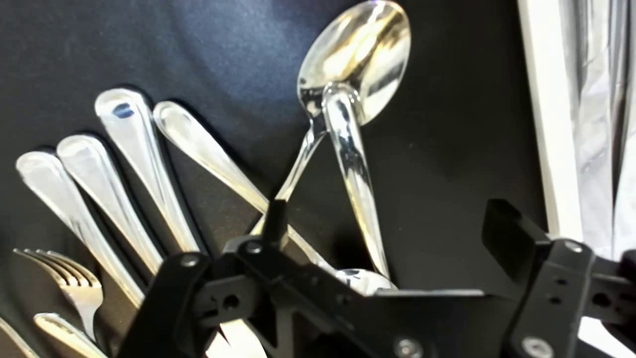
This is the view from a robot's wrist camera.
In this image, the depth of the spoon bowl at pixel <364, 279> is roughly 7.9 in.
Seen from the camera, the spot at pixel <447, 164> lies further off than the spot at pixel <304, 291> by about 3.5 in.
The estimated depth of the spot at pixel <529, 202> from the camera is 7.3 in.
